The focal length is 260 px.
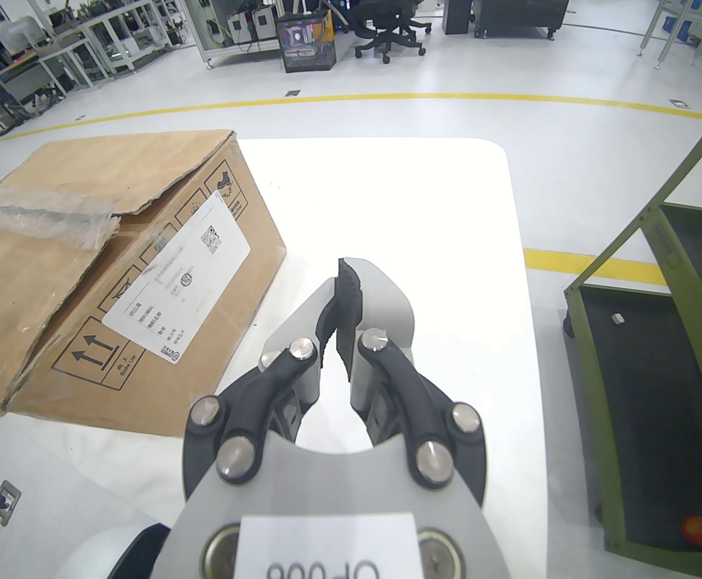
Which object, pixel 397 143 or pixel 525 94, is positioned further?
pixel 525 94

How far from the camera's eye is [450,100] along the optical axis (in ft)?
5.791

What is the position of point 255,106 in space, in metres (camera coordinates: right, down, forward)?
(-0.702, -1.456, 2.148)

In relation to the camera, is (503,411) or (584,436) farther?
(584,436)

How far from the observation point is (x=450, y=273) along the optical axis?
0.303 meters

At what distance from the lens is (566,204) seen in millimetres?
1115

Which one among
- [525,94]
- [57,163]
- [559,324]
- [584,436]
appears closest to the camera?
[57,163]

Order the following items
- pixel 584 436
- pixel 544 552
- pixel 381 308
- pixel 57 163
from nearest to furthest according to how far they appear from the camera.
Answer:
pixel 381 308, pixel 544 552, pixel 57 163, pixel 584 436

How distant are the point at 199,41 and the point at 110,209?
3970 mm

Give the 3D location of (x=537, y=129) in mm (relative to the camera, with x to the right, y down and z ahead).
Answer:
(1171, -895, 1455)

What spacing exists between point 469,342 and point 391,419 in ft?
0.701

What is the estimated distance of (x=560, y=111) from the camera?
1.537 meters

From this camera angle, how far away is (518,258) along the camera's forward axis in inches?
11.79

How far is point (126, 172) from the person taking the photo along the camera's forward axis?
8.50 inches

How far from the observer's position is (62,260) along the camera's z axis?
15.9cm

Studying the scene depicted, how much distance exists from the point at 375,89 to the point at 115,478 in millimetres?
2520

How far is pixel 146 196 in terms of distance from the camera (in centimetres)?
17.8

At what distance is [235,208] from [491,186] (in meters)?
0.349

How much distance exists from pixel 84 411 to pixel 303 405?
16.1 cm

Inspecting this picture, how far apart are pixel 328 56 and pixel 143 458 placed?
3.088 meters

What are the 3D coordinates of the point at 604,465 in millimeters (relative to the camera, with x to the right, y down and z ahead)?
(601, 418, 525)

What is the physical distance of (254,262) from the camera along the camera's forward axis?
29.1cm

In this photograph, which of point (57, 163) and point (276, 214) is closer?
point (57, 163)
